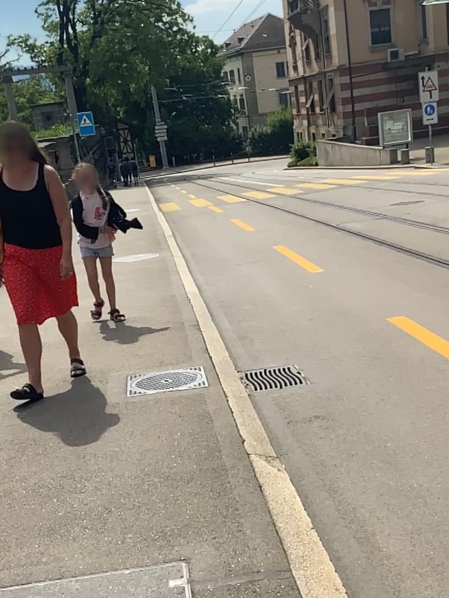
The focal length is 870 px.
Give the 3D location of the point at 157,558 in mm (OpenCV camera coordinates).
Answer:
(-244, 950, 3101)

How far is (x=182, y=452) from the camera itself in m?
4.16

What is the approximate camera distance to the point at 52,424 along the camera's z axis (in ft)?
15.6

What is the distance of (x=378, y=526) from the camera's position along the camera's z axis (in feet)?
11.0

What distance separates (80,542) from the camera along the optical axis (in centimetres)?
328

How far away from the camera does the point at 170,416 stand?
15.5 feet

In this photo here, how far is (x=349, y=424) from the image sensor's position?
4472 mm

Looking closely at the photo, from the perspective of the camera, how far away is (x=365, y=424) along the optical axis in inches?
176

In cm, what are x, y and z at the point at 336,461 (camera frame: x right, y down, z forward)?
(53, 76, 402)

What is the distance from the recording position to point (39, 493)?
149 inches

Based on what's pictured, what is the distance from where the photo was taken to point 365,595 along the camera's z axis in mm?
2842
